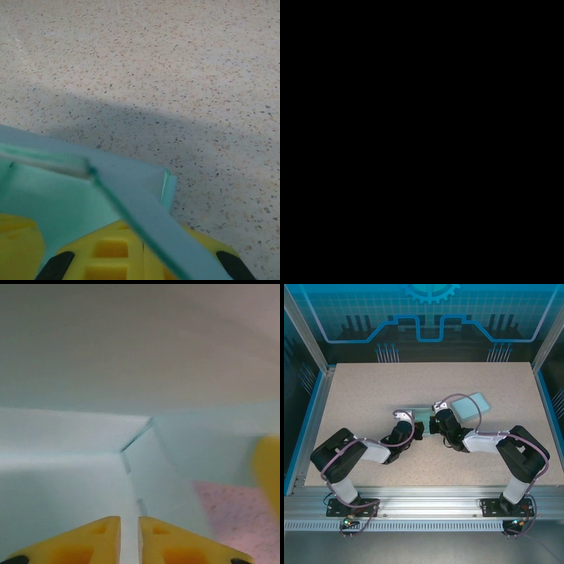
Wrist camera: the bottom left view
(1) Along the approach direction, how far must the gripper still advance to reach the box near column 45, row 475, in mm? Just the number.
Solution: 60
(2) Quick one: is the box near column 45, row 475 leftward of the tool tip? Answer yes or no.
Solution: yes
